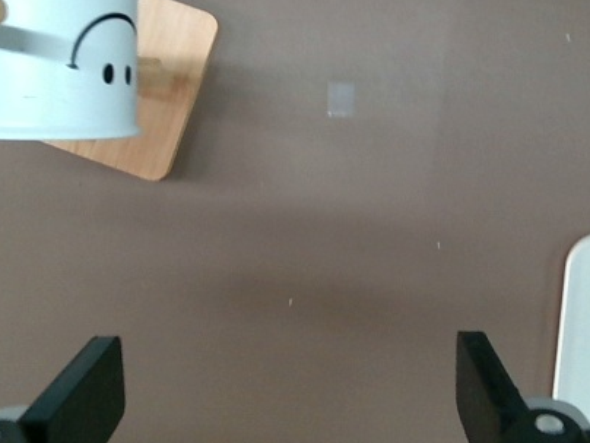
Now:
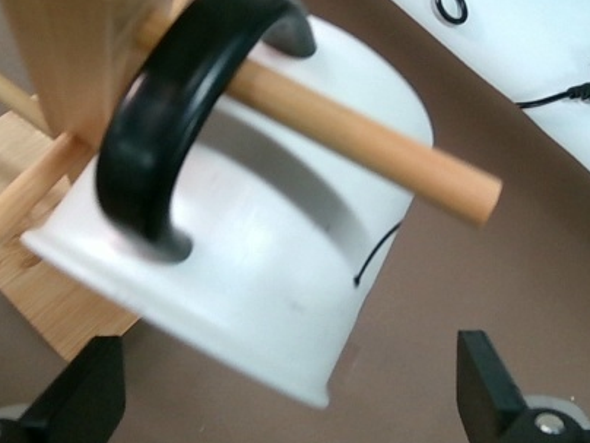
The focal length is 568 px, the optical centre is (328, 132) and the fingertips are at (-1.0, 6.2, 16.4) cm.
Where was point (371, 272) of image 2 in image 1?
[89, 55]
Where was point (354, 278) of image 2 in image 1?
[67, 65]
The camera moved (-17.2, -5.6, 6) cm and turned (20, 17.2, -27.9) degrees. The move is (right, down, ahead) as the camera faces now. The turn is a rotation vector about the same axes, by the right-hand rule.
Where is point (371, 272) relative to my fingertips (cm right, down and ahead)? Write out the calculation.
Same point in image 1: (89, 55)
Lens distortion: small
Without the rotation = (89, 55) rotated by (-20, -17.2, 27.9) degrees = (-104, 86)
Shift in x = -104 - 371 = -475 px
Pixels from centre = -104 - 328 = -432 px
Depth = (focal length * move right - pixels from centre * move ahead) / shift = (568 * (-17.2) - (-432) * 6) / (-475) = (-9769.6 - (-2592)) / (-475) = -7177.6 / (-475) = 15.1 cm
Right of the camera = (x - centre x) * depth / focal length = (371 - 328) * 15.1 / 568 = 1.1 cm
Down from the camera = (y - centre y) * depth / focal length = (272 - 132) * 15.1 / 568 = 3.7 cm
Offset = (right, down, depth) - fingertips = (1.1, 3.7, 15.1) - (-1.0, 6.2, 16.4) = (2.1, -2.5, -1.3) cm
Is that point where the fingertips would close? no
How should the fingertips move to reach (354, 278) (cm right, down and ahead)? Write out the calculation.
Same point in image 1: (67, 65)
Lens distortion: small
Without the rotation = (67, 65) rotated by (-20, -17.2, 27.9) degrees = (-137, 82)
Shift in x = -137 - 354 = -491 px
Pixels from centre = -137 - 328 = -465 px
Depth = (focal length * move right - pixels from centre * move ahead) / shift = (568 * (-17.2) - (-465) * 6) / (-491) = (-9769.6 - (-2790)) / (-491) = -6979.6 / (-491) = 14.2 cm
Right of the camera = (x - centre x) * depth / focal length = (354 - 328) * 14.2 / 568 = 0.7 cm
Down from the camera = (y - centre y) * depth / focal length = (278 - 132) * 14.2 / 568 = 3.6 cm
Offset = (right, down, depth) - fingertips = (0.7, 3.6, 14.2) - (-1.0, 6.2, 16.4) = (1.7, -2.6, -2.2) cm
Is that point where the fingertips would close? no
